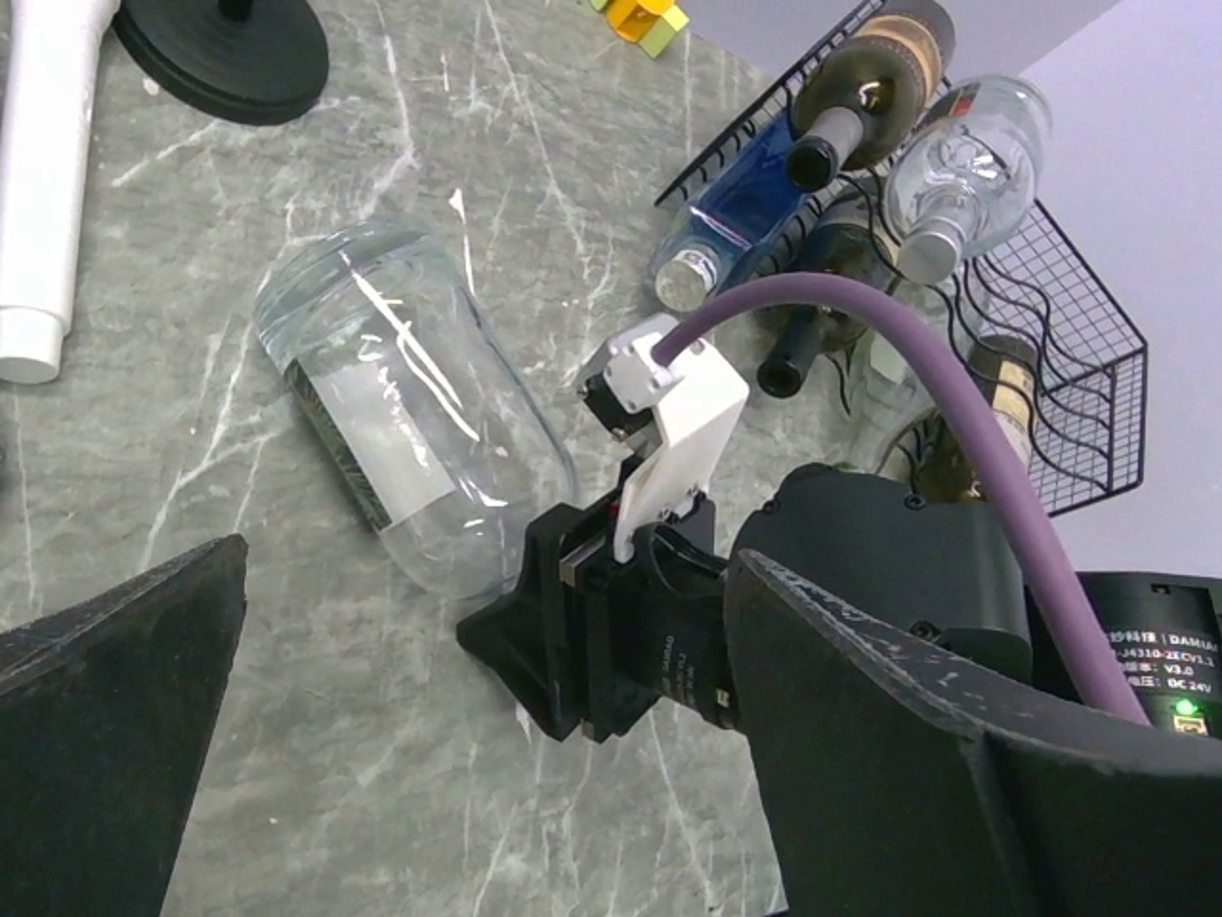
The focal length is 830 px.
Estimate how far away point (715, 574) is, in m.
0.290
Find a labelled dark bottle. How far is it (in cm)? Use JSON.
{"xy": [848, 247], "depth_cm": 60.3}
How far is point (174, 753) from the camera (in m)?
0.119
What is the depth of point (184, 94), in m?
0.420
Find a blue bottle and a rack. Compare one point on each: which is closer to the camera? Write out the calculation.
Blue bottle: at (730, 220), depth: about 57.8 cm
Rack: at (1028, 291), depth: about 83.4 cm
Comparison: 57.8 < 83.4
Closer to the camera: blue bottle
